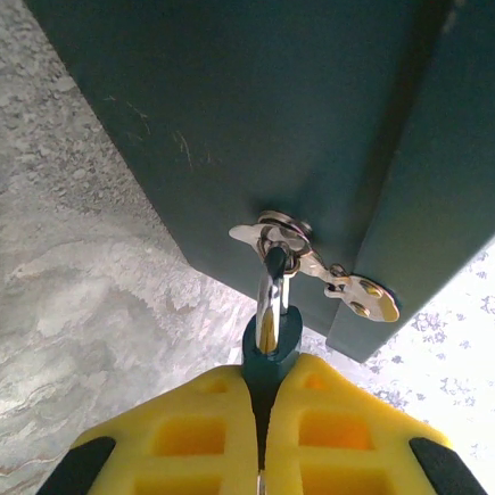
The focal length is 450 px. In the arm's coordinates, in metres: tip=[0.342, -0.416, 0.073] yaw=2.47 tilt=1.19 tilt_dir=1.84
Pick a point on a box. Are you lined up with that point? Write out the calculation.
Box: at (261, 85)
Where the gripper would land if lowered vertically: (60, 284)
Offset right in the image ~ 0.024 m
Offset up in the image ~ 0.058 m
Image right, in the arm's axes = (cos(yaw), sin(yaw)) = (cos(2.47), sin(2.47)) = (-0.783, 0.622)
Image up, in the arm's axes = (-sin(yaw), cos(yaw)) = (-0.622, -0.783)
Move = offset right * image right + offset up * image up = 0.024 * (-0.783, 0.622) + 0.058 * (-0.622, -0.783) = (-0.055, -0.030) m
Target = tip + move = (0.342, -0.416) + (-0.055, -0.030) = (0.287, -0.446) m
Length of the move = sqrt((-0.055)**2 + (-0.030)**2) = 0.063 m
Lined up (within 0.02 m)? 0.063 >= 0.02, so no
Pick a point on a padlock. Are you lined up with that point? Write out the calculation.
Padlock: at (272, 349)
Where the gripper would land if lowered vertically: (60, 284)
Offset right in the image ~ 0.006 m
Offset up in the image ~ 0.015 m (measured parallel to the ground, though from here the point appears below the landing spot)
Image right, in the arm's axes = (cos(yaw), sin(yaw)) = (cos(2.47), sin(2.47)) = (-0.783, 0.622)
Image up, in the arm's axes = (-sin(yaw), cos(yaw)) = (-0.622, -0.783)
Move = offset right * image right + offset up * image up = 0.006 * (-0.783, 0.622) + 0.015 * (-0.622, -0.783) = (-0.014, -0.008) m
Target = tip + move = (0.342, -0.416) + (-0.014, -0.008) = (0.328, -0.424) m
Length of the move = sqrt((-0.014)**2 + (-0.008)**2) = 0.016 m
Lined up (within 0.02 m)? 0.016 < 0.02, so yes
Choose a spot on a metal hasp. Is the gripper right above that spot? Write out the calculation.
Metal hasp: at (339, 280)
Where the gripper would land if lowered vertically: (60, 284)
Offset right in the image ~ 0.024 m
Offset up in the image ~ 0.014 m
Image right, in the arm's axes = (cos(yaw), sin(yaw)) = (cos(2.47), sin(2.47)) = (-0.783, 0.622)
Image up, in the arm's axes = (-sin(yaw), cos(yaw)) = (-0.622, -0.783)
Move = offset right * image right + offset up * image up = 0.024 * (-0.783, 0.622) + 0.014 * (-0.622, -0.783) = (-0.028, 0.004) m
Target = tip + move = (0.342, -0.416) + (-0.028, 0.004) = (0.314, -0.412) m
Length of the move = sqrt((-0.028)**2 + 0.004**2) = 0.028 m
Lined up (within 0.02 m)? 0.028 >= 0.02, so no
